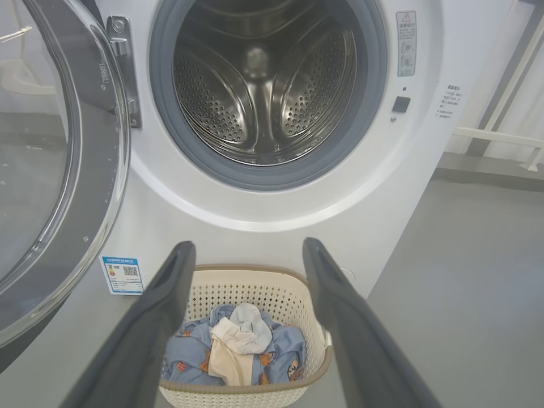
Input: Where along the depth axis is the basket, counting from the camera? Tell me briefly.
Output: Roughly 543 millimetres.
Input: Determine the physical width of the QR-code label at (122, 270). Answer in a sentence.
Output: It's about 66 millimetres across.
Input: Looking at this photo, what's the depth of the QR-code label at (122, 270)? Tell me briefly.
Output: Roughly 524 millimetres from the viewpoint.
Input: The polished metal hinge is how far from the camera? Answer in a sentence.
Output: I'd estimate 322 millimetres.
